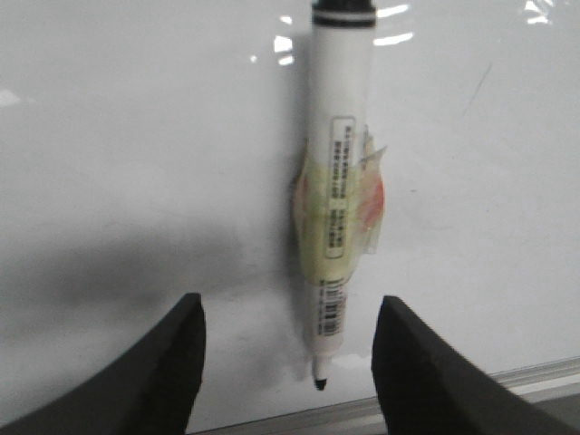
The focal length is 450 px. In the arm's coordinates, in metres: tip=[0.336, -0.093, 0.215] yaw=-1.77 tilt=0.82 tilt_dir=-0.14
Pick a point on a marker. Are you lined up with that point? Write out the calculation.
Marker: at (337, 217)
Going straight down, the gripper lands at: (295, 362)
Error right in the image ≈ 0.014 m
Error up in the image ≈ 0.031 m
Image right, in the arm's axes = (cos(yaw), sin(yaw)) = (cos(-1.77), sin(-1.77)) = (-0.198, -0.980)
Image up, in the arm's axes = (-sin(yaw), cos(yaw)) = (0.980, -0.198)
Move = error right × image right + error up × image up = 0.014 × (-0.198, -0.980) + 0.031 × (0.980, -0.198) = (0.028, -0.020) m
Goal = tip + move = (0.336, -0.093) + (0.028, -0.020) = (0.364, -0.113) m
Length of the move = √(0.028² + (-0.020)²) = 0.034 m
Lined up (within 0.02 m)? 0.034 ≥ 0.02, so no
